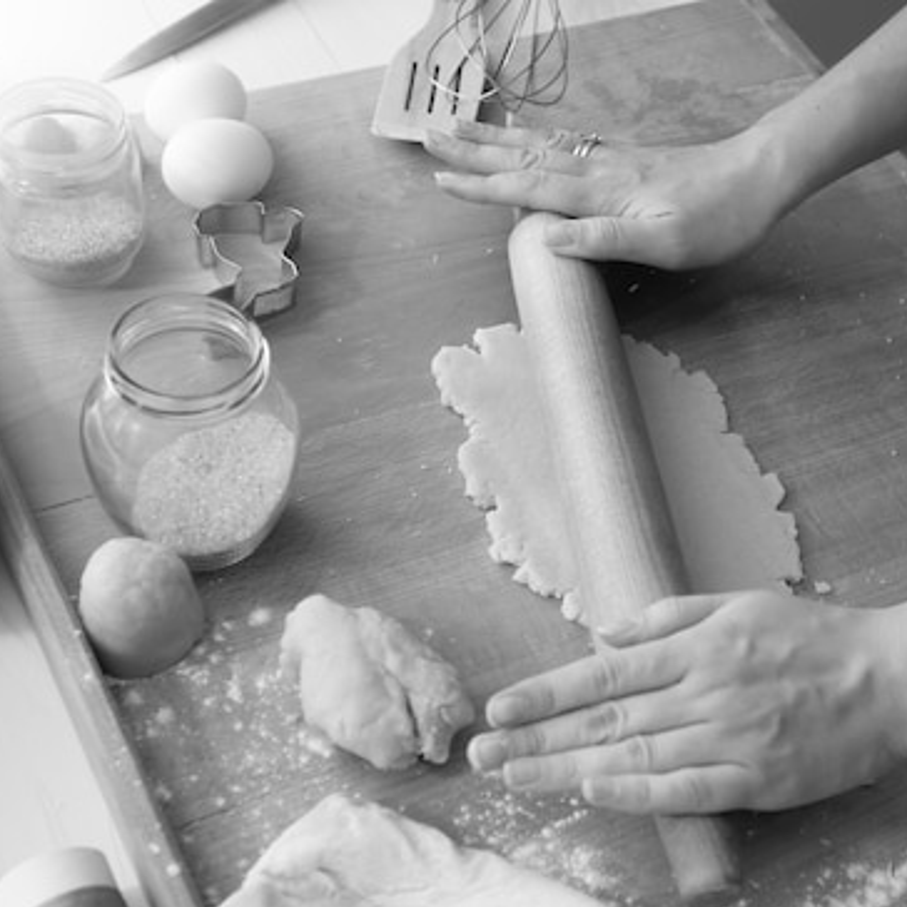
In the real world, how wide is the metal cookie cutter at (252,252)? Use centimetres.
5.7 centimetres
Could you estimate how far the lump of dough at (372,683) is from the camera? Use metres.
0.940 metres
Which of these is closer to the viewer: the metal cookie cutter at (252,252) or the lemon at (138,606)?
The lemon
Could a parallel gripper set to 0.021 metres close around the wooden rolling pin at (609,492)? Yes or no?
No
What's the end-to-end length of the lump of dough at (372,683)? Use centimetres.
8.3 centimetres
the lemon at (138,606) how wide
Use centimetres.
5.5 centimetres
